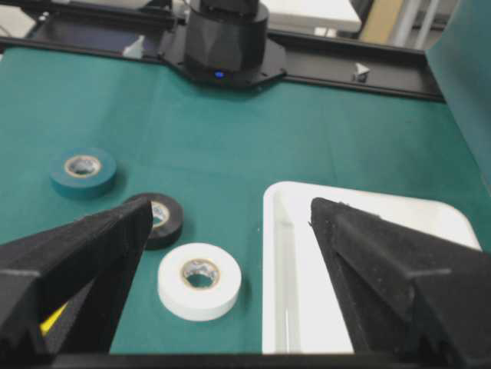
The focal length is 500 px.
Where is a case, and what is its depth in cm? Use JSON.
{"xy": [270, 231], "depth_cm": 47.9}
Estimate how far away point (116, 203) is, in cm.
53.4
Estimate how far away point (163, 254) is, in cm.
49.1
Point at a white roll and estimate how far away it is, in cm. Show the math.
Position in the image: (173, 284)
Edges: (157, 282), (241, 282)
Size in pixels = 241 − 157 = 84 px
Physical size ≈ 7.6 cm
Depth = focal length × physical size / size in pixels = 500 × 7.6 / 84 = 45.2 cm
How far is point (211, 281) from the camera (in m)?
0.472
